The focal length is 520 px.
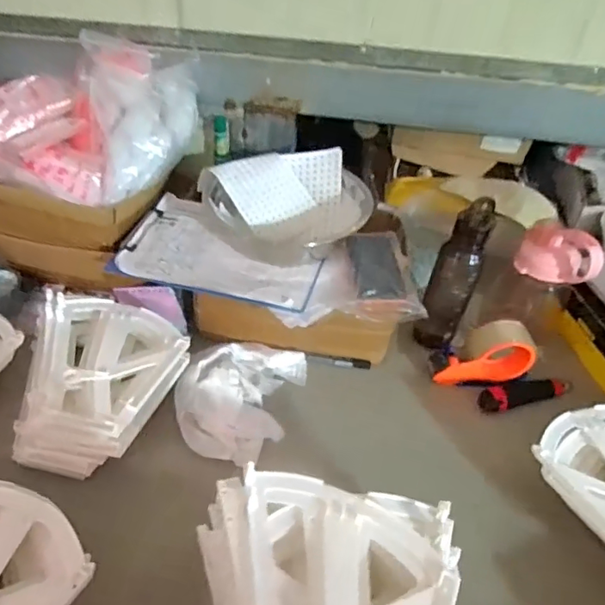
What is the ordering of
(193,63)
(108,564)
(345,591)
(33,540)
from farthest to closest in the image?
(193,63), (108,564), (33,540), (345,591)

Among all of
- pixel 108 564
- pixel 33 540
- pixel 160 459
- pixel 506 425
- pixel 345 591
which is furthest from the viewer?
pixel 506 425

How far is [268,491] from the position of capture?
50.6 centimetres

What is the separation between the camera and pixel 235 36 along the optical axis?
887 millimetres

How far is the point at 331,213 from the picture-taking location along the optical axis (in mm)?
866

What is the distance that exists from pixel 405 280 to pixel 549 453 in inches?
11.70

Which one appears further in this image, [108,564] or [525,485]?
[525,485]

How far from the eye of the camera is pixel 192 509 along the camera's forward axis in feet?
2.115

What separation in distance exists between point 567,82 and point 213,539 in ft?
2.642

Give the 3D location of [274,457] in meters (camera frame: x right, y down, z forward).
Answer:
(-0.039, 0.219, 0.705)

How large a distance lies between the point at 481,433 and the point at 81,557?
553 mm

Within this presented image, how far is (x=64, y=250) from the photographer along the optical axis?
33.67 inches

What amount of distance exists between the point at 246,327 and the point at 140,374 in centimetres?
19.9

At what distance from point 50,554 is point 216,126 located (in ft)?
2.377

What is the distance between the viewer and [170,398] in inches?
28.21

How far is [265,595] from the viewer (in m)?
0.410

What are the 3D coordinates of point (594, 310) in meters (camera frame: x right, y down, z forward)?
(0.454, 0.019, 0.875)

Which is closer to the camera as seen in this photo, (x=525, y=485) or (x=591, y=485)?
(x=591, y=485)

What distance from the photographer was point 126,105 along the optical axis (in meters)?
0.844

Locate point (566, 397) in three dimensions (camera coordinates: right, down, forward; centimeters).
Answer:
(39.7, 14.9, 82.0)

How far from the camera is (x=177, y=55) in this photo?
0.880 metres

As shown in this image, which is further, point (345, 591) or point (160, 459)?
point (160, 459)

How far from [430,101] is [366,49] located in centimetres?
15.4
